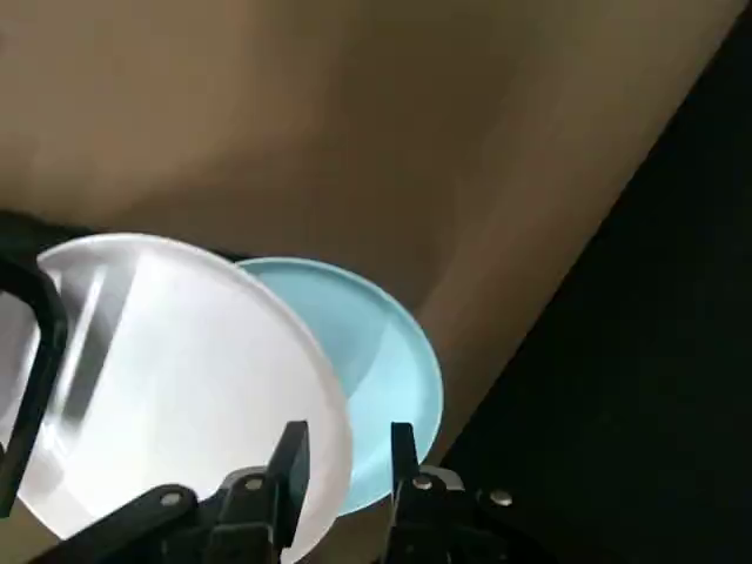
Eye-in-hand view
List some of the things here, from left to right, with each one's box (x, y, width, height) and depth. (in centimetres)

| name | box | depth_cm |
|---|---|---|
| white plate | [0, 235, 352, 327] | 20.3 |
| light blue plate | [239, 257, 204, 258] | 30.8 |

